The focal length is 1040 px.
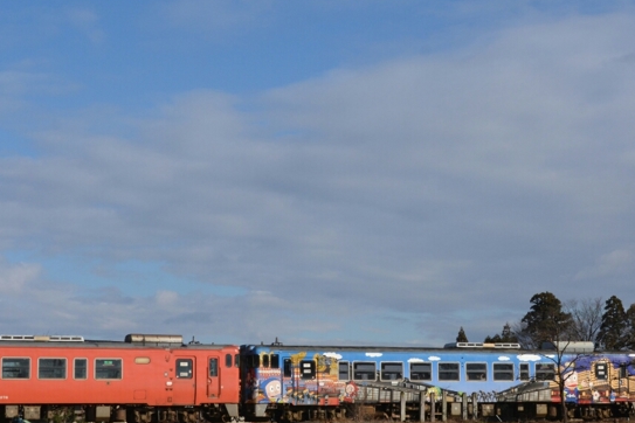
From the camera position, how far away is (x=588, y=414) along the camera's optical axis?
45.4 metres

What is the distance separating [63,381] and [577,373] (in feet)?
70.4

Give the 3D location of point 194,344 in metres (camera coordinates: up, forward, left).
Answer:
(-4.98, 38.75, 4.59)

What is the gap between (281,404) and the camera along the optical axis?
1595 inches

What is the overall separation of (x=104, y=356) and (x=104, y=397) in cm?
145

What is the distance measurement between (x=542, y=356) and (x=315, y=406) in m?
10.3

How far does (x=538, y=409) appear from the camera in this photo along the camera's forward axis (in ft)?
144

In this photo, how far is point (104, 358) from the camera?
37052 millimetres

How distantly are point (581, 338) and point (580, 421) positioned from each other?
47.5 ft

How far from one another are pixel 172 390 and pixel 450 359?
11.7 meters

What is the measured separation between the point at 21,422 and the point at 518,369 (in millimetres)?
20186

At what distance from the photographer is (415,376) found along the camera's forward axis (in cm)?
4164

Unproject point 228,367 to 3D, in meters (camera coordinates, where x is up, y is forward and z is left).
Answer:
(-5.88, 38.85, 3.33)

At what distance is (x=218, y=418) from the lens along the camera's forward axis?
3979 cm

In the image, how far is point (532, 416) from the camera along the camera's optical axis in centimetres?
4397

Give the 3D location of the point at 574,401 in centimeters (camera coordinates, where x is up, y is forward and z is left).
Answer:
(-814, 4392, -1101)

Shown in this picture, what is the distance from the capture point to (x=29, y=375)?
3609 cm

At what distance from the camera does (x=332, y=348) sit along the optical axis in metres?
40.9
